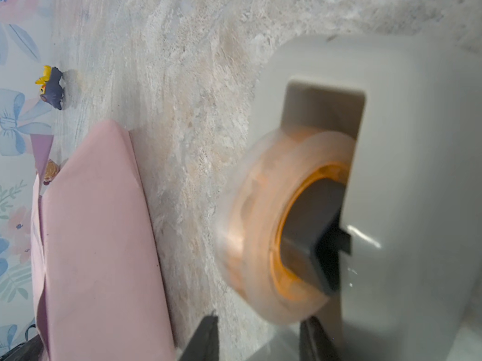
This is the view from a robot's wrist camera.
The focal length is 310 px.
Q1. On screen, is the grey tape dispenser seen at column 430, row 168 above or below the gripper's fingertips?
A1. Above

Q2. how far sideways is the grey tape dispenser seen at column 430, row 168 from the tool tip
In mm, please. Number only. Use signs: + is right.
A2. +31

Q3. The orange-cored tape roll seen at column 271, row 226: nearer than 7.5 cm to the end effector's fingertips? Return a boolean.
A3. True

